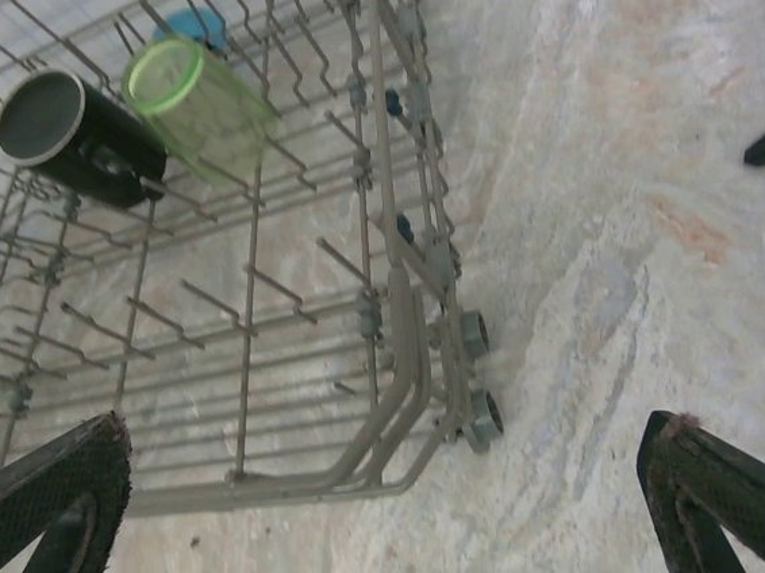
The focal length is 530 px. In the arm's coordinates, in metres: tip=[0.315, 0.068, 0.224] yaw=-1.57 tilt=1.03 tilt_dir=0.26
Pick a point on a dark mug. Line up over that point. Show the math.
Dark mug: at (61, 130)
Where the gripper would land: (550, 512)
Offset right in the image ≈ -0.281 m
Offset up in the image ≈ 0.242 m
Image right, in the arm's axes = (cos(yaw), sin(yaw)) = (cos(-1.57), sin(-1.57)) = (0.001, -1.000)
Image up, in the arm's axes = (-sin(yaw), cos(yaw)) = (1.000, 0.001)
Move = offset right × image right + offset up × image up = -0.281 × (0.001, -1.000) + 0.242 × (1.000, 0.001) = (0.242, 0.281) m
Target = tip + move = (0.315, 0.068) + (0.242, 0.281) = (0.557, 0.349) m
Distance to move = √(0.242² + 0.281²) = 0.371 m
Lined up before the move (within 0.02 m)? 0.371 ≥ 0.02, so no
